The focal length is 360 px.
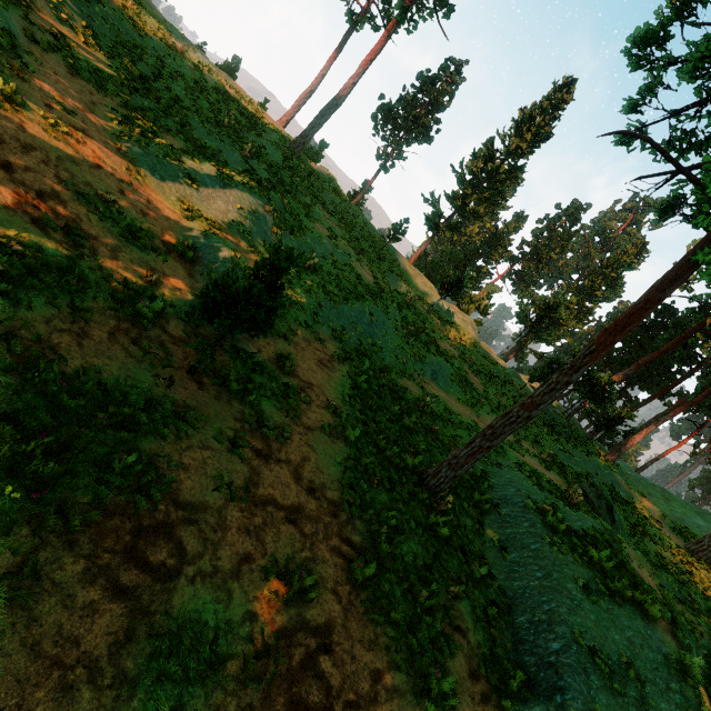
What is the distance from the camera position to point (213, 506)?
19.9 ft

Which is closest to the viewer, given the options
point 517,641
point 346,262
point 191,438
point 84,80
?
point 191,438

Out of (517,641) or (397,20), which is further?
(397,20)

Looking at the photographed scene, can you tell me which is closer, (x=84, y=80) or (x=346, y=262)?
(x=84, y=80)

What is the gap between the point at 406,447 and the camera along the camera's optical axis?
479 inches

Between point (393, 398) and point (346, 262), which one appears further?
point (346, 262)

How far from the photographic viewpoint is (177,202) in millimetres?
12727

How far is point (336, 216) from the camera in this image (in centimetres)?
2892

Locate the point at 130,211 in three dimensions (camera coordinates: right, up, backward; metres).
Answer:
(-6.36, 4.07, -10.05)

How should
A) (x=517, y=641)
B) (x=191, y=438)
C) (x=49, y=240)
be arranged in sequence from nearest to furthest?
(x=191, y=438) < (x=49, y=240) < (x=517, y=641)

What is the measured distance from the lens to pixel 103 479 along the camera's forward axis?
502cm

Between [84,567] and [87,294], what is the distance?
5184 mm

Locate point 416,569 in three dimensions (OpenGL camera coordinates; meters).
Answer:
(1.41, -5.00, -8.30)

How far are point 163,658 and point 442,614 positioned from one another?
5936mm

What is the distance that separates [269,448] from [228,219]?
1008cm

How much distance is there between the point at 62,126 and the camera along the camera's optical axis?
32.4 feet

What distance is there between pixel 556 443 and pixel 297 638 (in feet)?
84.3

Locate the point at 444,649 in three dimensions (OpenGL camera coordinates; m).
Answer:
(1.81, -5.93, -7.18)

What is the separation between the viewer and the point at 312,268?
1759 centimetres

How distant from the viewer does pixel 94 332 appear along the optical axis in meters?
6.75

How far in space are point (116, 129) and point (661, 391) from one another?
5228cm

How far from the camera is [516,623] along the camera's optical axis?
8938 millimetres

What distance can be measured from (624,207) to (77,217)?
87394 millimetres
